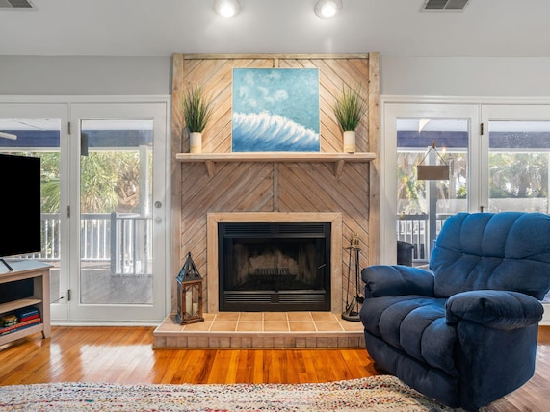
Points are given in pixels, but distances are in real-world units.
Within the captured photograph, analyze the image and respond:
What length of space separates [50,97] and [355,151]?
2725 millimetres

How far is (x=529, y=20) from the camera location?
2.77m

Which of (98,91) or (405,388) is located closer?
(405,388)

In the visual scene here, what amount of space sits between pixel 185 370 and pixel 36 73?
283 cm

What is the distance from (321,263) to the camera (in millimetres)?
3132

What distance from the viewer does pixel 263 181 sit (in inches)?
122

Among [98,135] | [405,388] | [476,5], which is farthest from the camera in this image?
[98,135]

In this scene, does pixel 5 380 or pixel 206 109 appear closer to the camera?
pixel 5 380

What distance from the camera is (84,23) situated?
9.23 feet

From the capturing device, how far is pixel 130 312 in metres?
3.13

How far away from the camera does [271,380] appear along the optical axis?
7.04ft

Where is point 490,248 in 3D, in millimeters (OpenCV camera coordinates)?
(1316, 262, 2166)

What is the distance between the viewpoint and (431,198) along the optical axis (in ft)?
10.5

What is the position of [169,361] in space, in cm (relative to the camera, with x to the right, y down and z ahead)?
(-72, 106, 242)

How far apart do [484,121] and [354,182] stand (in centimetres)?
128

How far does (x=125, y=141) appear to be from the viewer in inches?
124

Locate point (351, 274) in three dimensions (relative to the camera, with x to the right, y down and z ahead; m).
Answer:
(0.67, 0.60, 3.11)

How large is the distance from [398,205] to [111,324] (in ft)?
9.01

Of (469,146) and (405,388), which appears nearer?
(405,388)

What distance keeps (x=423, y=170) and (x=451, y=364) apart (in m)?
1.84

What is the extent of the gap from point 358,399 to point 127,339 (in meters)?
1.86

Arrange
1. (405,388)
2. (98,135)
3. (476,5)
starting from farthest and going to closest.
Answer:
(98,135)
(476,5)
(405,388)

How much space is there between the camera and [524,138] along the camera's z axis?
3183 mm
